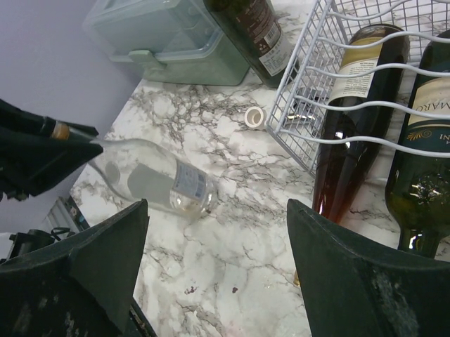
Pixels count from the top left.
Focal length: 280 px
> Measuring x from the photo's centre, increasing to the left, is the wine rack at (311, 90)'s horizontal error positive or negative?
negative
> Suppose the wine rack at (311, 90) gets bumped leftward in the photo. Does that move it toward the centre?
yes
